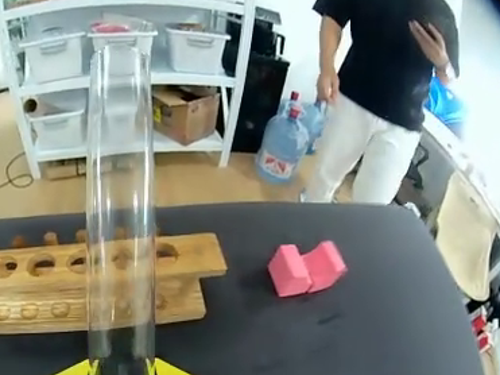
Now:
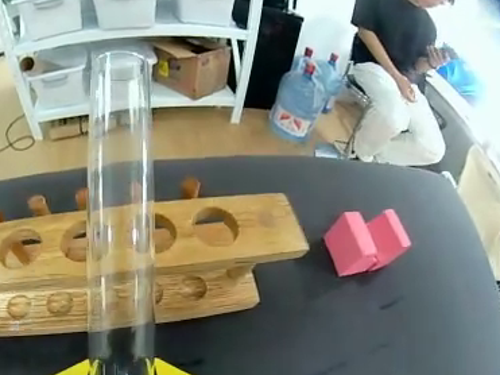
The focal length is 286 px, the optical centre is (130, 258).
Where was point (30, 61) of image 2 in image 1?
[33, 103]
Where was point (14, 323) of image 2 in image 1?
[26, 322]
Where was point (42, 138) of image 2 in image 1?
[40, 177]
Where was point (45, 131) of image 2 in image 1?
[43, 171]
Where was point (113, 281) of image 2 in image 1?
moved
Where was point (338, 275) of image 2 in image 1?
[279, 296]
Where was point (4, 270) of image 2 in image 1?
[30, 277]
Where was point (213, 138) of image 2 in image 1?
[201, 182]
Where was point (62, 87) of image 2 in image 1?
[62, 129]
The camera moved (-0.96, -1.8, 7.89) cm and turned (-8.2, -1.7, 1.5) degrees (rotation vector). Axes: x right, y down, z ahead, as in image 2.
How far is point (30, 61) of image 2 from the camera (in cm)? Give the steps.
Same point in image 1: (33, 103)
Lens distortion: too large to triangulate
Depth ≈ 99.4 cm
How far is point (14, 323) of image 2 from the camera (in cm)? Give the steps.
Same point in image 1: (26, 322)
Lens distortion: too large to triangulate
Depth ≈ 18.0 cm
